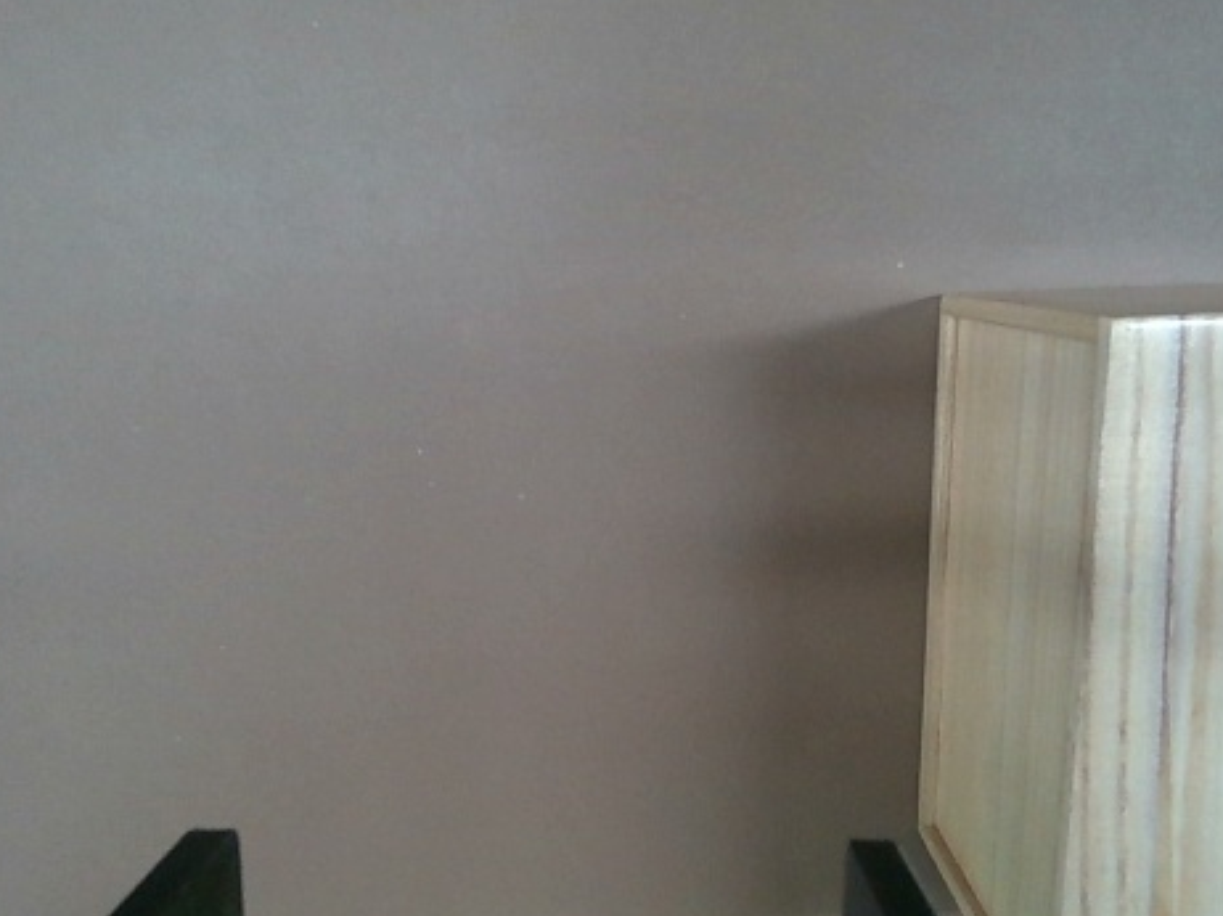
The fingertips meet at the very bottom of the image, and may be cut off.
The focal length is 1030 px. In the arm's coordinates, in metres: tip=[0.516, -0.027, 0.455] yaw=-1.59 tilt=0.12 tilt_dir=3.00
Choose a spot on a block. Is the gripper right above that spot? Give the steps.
Block: pixel (1187, 777)
Spot straight below the gripper: (602, 460)
Offset right in the picture ≈ 0.250 m
Offset up in the picture ≈ -0.106 m
Picture right, in the arm's axes = (cos(yaw), sin(yaw)) = (cos(-1.59), sin(-1.59)) = (-0.019, -1.000)
Picture up, in the arm's axes = (-sin(yaw), cos(yaw)) = (1.000, -0.019)
Move = offset right × picture right + offset up × picture up = 0.250 × (-0.019, -1.000) + (-0.106) × (1.000, -0.019) = (-0.111, -0.248) m
Target = tip + move = (0.516, -0.027) + (-0.111, -0.248) = (0.405, -0.275) m
Length of the move = √((-0.111)² + (-0.248)²) = 0.272 m
Lined up (within 0.02 m)? 0.272 ≥ 0.02, so no
